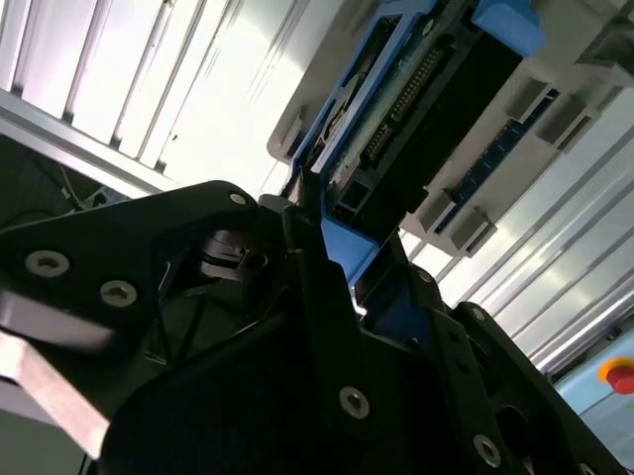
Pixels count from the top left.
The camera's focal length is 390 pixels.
Quick one: depth of the point at (201, 47), in metres?
Roughly 0.290 m.
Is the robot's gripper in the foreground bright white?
No, the gripper is black.
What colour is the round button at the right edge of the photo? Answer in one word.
Red
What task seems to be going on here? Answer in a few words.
Handling an electronic part in a fixture
Estimate how far from the lens the point at (51, 85) is. Give it in metres.
Roughly 0.302 m.
Need to know the nearer one: the point at (261, 166) or the spot @ (426, 110).
The spot @ (426, 110).
